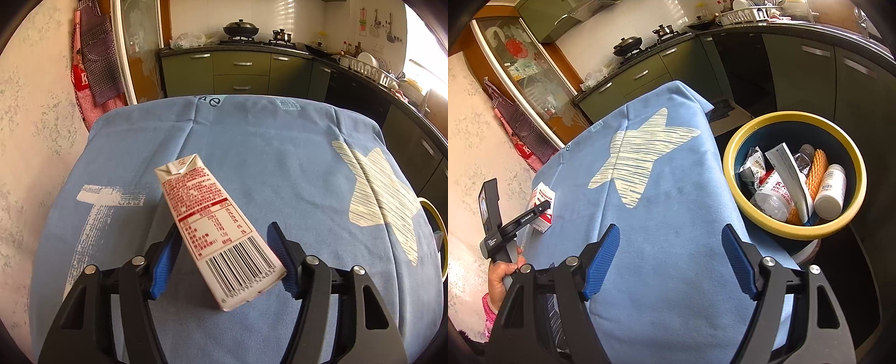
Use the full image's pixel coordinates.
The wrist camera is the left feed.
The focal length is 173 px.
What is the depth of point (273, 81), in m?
1.218
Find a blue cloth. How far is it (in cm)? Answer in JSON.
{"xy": [280, 156], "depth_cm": 20.9}
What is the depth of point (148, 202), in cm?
16.7
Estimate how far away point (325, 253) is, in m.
0.125
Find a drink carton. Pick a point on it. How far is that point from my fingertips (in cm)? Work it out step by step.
Where the fingertips would meet: pixel (221, 229), depth ≈ 13.1 cm
Drink carton: pixel (215, 227), depth ≈ 9.2 cm
Ahead = object depth - fingertip depth = 9.2 - 13.1 = -3.9 cm
Right of the fingertips ≈ -0.3 cm
Down from the fingertips ≈ -1.2 cm
Total distance = sqrt(ahead^2 + right^2 + down^2) = sqrt((-3.9)^2 + (-0.3)^2 + (-1.2)^2) = 4.1 cm
